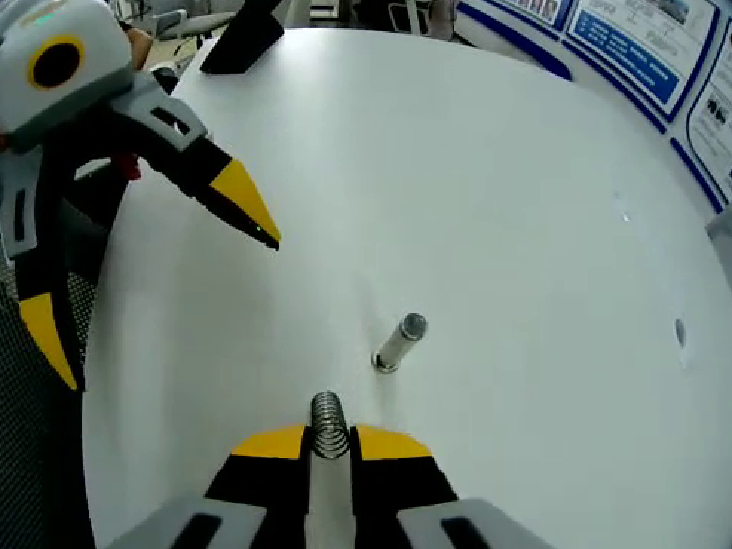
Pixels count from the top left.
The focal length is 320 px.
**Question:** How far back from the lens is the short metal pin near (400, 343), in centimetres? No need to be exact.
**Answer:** about 14cm

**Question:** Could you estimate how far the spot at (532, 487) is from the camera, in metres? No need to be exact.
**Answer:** about 0.15m

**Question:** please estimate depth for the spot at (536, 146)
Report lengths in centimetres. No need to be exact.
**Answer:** about 34cm

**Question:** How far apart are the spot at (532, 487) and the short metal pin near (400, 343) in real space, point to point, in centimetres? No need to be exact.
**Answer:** about 14cm

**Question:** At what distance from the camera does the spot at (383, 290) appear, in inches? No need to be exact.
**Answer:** about 8in

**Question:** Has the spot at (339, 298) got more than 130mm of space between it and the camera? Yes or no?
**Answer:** yes

